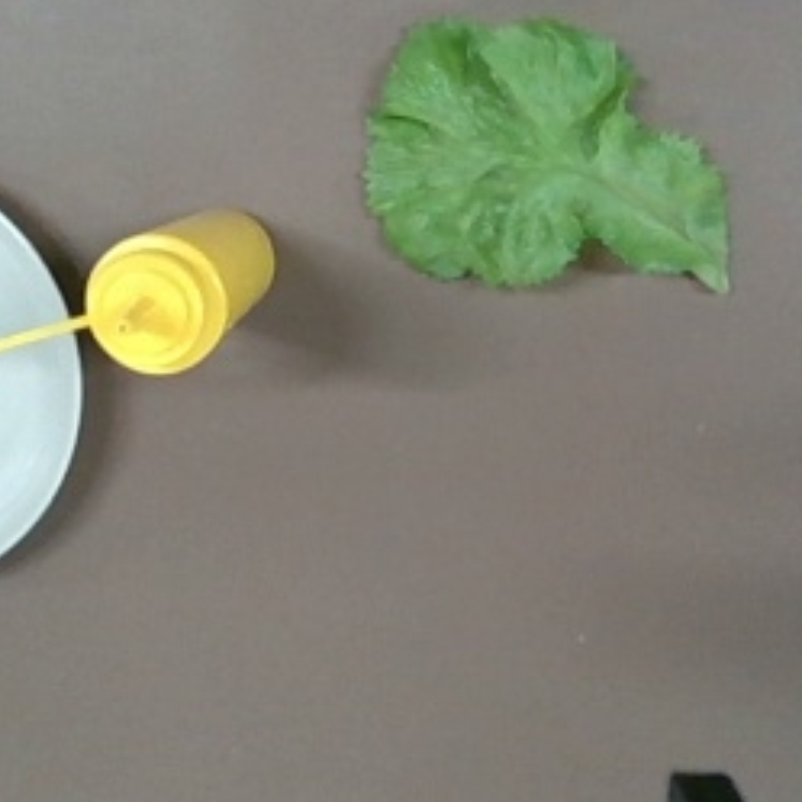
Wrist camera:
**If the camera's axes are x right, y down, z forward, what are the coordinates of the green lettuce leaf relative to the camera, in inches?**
1.9, -3.2, 20.7

